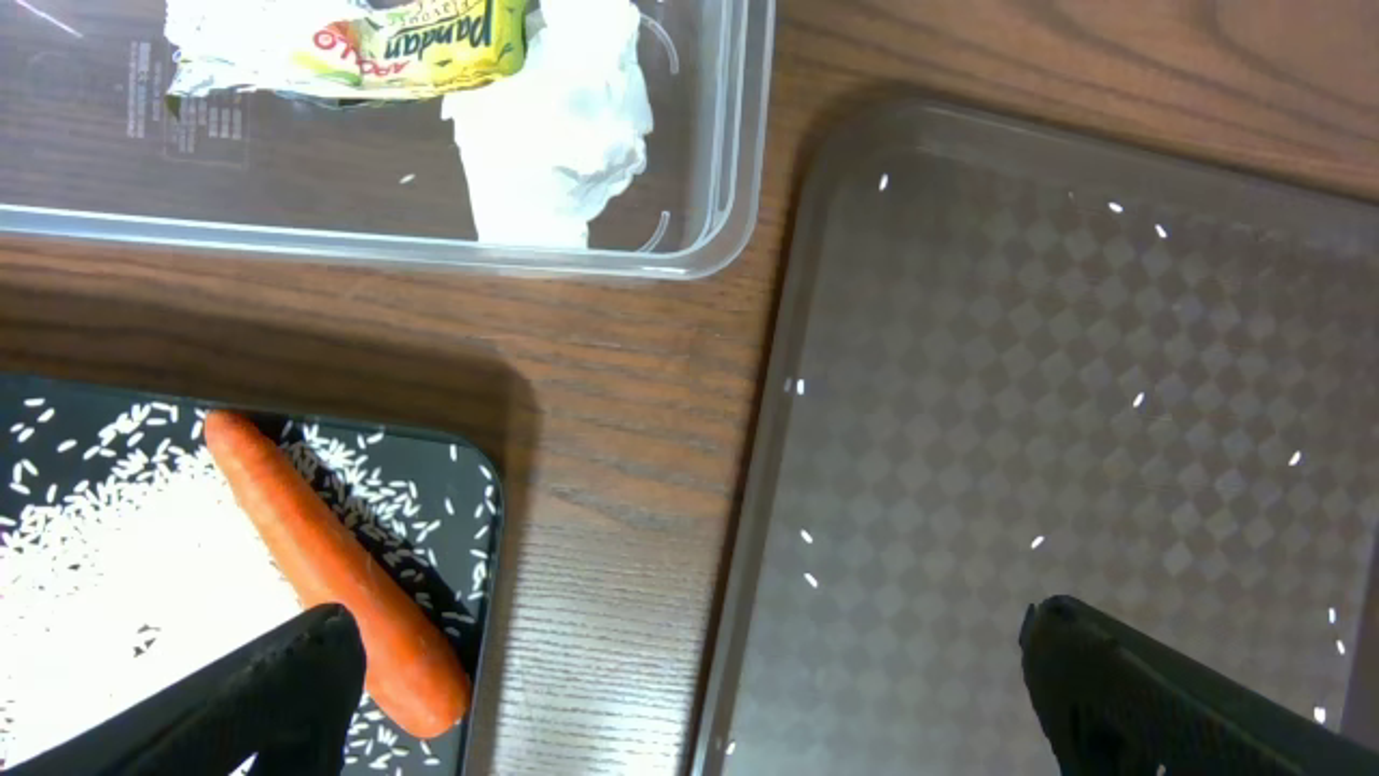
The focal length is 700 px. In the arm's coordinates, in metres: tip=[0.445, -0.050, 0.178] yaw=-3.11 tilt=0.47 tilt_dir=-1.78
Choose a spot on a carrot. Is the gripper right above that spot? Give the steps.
Carrot: pixel (414, 680)
Where the gripper would land: (637, 473)
Gap right in the picture ~ -0.079 m
Gap up in the picture ~ -0.070 m
Picture right, in the arm's axes = (cos(yaw), sin(yaw)) = (cos(-3.11), sin(-3.11)) = (-1.000, -0.032)
Picture up, in the arm's axes = (-sin(yaw), cos(yaw)) = (0.032, -1.000)
Move = gap right * picture right + gap up * picture up = -0.079 * (-1.000, -0.032) + (-0.070) * (0.032, -1.000) = (0.077, 0.073) m
New position = tip + move = (0.445, -0.050) + (0.077, 0.073) = (0.522, 0.023) m
Length of the move = sqrt(0.077**2 + 0.073**2) = 0.106 m
Lined up (within 0.02 m)? 0.106 >= 0.02, so no
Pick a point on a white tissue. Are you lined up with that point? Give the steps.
White tissue: pixel (552, 126)
Where the gripper would land: (637, 473)
Gap right in the picture ~ -0.032 m
Gap up in the picture ~ 0.126 m
Picture right, in the arm's axes = (cos(yaw), sin(yaw)) = (cos(-3.11), sin(-3.11)) = (-1.000, -0.032)
Picture up, in the arm's axes = (-sin(yaw), cos(yaw)) = (0.032, -1.000)
Move = gap right * picture right + gap up * picture up = -0.032 * (-1.000, -0.032) + 0.126 * (0.032, -1.000) = (0.036, -0.125) m
New position = tip + move = (0.445, -0.050) + (0.036, -0.125) = (0.481, -0.175) m
Length of the move = sqrt(0.036**2 + (-0.125)**2) = 0.130 m
Lined up (within 0.02 m)? 0.130 >= 0.02, so no
